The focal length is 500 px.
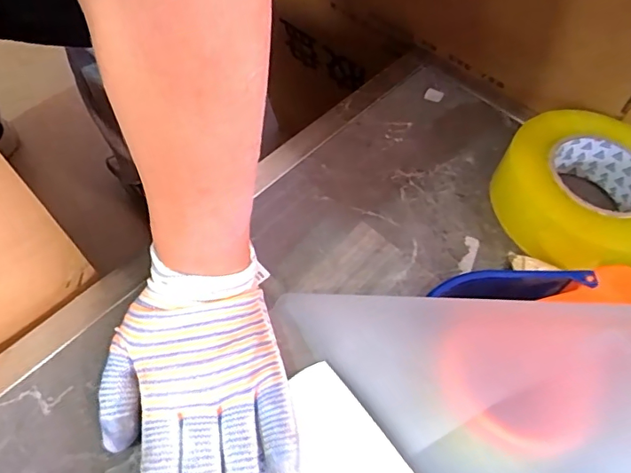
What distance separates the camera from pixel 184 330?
0.302 meters

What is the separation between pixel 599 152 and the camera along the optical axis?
1.385 ft

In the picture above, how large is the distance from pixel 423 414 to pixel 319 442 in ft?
0.215

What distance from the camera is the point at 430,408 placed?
0.288m

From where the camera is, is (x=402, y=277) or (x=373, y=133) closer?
(x=402, y=277)

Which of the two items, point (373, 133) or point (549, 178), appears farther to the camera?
point (373, 133)

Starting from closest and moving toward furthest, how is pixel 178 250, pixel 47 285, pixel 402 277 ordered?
pixel 178 250, pixel 47 285, pixel 402 277

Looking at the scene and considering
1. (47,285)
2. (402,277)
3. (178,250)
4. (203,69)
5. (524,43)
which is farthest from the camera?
(524,43)

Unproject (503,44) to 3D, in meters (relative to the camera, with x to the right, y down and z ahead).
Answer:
(0.172, -0.176, 0.456)

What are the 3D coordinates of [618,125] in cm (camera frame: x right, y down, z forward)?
(25.8, -9.5, 42.7)

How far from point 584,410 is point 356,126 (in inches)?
12.03

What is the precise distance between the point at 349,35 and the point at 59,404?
50.1cm

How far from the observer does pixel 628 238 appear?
0.359m

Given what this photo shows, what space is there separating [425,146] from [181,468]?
333mm

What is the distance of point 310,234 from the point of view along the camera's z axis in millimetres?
395

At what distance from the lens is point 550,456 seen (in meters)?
0.266

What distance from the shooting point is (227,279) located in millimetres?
321

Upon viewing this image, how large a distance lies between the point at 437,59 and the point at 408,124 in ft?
0.359

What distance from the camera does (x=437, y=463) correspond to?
29.4cm

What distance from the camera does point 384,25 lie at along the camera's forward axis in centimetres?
56.4

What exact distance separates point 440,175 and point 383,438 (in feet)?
0.779

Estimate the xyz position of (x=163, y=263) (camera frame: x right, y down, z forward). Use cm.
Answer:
(-9.3, 1.6, 30.9)
